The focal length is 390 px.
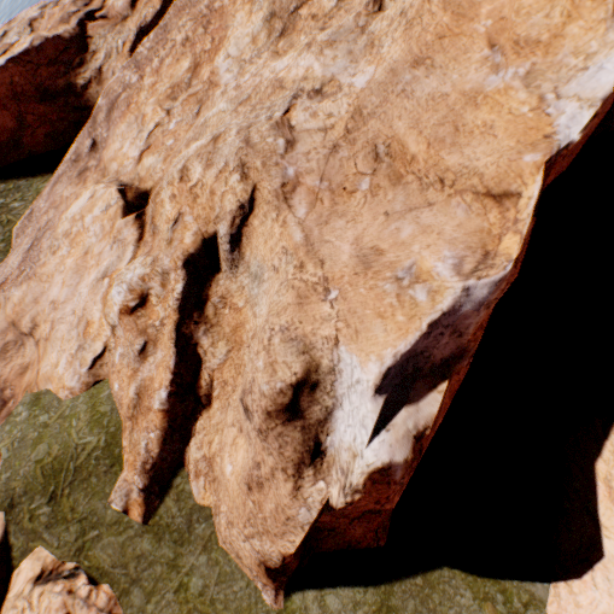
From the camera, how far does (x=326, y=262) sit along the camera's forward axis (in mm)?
13992

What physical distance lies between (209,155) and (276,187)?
501 centimetres

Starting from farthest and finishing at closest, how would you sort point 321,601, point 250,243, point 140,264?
point 140,264 > point 250,243 > point 321,601

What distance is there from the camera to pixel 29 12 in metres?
56.8

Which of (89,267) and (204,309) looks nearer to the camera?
(204,309)

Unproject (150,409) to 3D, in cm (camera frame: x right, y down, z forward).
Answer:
(-700, 466, 1780)

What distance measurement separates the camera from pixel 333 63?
2048 cm

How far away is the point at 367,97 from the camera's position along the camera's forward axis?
18.1 metres

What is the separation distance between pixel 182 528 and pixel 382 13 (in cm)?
2747

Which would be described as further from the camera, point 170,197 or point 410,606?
point 170,197

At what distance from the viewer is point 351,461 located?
11194 mm

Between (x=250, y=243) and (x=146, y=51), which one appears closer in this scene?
(x=250, y=243)

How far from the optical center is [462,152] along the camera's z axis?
14673mm

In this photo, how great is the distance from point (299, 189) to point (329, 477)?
11.8 meters

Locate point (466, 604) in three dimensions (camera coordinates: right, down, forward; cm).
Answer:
(543, 1015, 1243)

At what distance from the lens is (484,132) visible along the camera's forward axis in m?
14.5

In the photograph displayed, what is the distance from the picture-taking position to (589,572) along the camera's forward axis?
1141 centimetres

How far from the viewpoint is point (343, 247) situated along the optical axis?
14.5 m

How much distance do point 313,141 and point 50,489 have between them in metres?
20.2

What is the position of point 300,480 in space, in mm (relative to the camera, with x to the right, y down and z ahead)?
(-172, 5840, 12782)

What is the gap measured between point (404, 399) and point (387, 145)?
1119cm

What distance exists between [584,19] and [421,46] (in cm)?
615

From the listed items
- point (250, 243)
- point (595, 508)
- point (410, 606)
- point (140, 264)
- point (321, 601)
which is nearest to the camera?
point (595, 508)
